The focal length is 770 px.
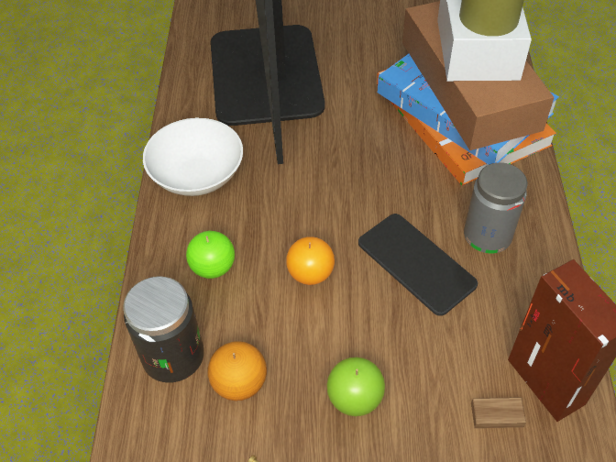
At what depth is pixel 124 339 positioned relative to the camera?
0.960 m

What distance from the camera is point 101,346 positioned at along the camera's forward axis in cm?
200.4

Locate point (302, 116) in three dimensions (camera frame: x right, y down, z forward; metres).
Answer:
(-0.009, -0.175, 1.180)

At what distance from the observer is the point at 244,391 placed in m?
0.870

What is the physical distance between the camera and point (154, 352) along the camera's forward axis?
85.7cm

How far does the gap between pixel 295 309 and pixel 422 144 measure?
342 mm

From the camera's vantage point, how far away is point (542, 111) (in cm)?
103.9

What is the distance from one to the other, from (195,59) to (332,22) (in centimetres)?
24.5

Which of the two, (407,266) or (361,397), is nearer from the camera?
(361,397)

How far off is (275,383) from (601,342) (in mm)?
379

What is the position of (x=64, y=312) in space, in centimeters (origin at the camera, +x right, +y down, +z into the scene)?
(-64.8, 21.6, 206.9)

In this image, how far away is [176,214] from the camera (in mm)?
1079

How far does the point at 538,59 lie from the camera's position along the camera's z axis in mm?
2646

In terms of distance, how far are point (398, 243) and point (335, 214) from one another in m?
0.100

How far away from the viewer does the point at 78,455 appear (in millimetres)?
1830

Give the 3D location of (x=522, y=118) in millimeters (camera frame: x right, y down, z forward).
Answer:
(291, -153, 1037)

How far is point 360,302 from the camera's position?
984 mm

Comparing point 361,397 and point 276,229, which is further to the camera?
point 276,229

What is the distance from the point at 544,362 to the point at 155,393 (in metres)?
0.451

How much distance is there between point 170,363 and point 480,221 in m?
0.424
